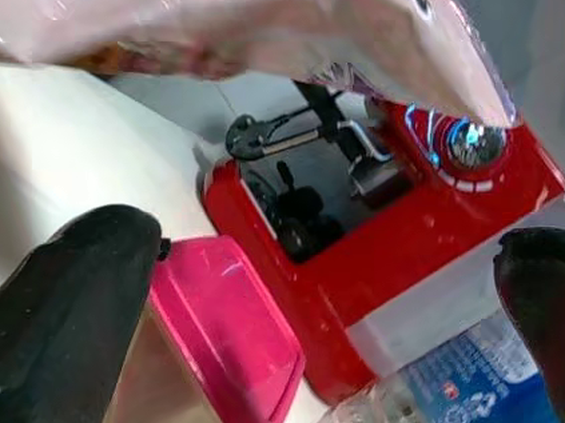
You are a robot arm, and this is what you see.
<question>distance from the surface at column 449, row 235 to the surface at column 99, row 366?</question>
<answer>40.5 cm.</answer>
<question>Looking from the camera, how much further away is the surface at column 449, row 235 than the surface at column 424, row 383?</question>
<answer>28.0 cm.</answer>
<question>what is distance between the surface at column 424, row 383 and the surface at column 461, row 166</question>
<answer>31.0 cm.</answer>
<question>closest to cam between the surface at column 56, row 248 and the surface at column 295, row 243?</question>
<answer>The surface at column 56, row 248.</answer>
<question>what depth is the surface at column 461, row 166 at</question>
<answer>44.5 cm.</answer>
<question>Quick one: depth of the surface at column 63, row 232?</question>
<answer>8.2 cm.</answer>
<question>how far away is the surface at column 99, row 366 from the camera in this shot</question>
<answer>7.7 cm.</answer>
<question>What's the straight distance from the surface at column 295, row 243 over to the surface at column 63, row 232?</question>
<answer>41.4 cm.</answer>
